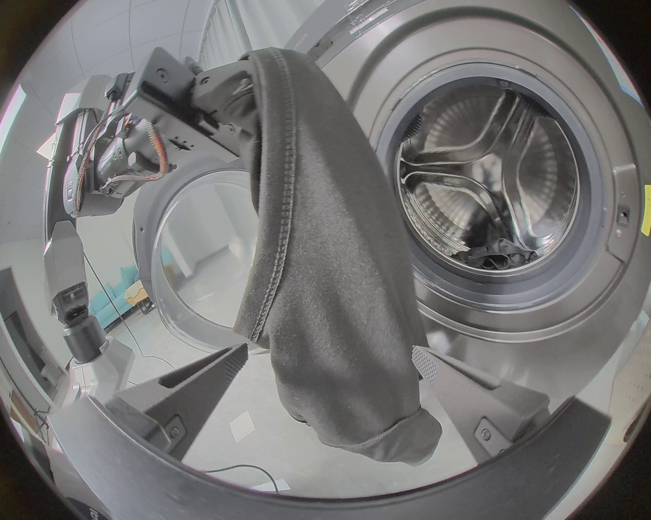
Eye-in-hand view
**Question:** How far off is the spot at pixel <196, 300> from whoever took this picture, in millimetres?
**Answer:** That's 292 mm.

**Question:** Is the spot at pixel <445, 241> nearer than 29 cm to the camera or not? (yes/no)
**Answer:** No

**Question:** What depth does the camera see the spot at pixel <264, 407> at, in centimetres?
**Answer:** The depth is 45.0 cm.

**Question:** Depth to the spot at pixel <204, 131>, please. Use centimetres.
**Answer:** Maybe 9.3 cm.

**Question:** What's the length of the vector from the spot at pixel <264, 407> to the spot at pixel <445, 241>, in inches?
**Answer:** About 31.0 in.

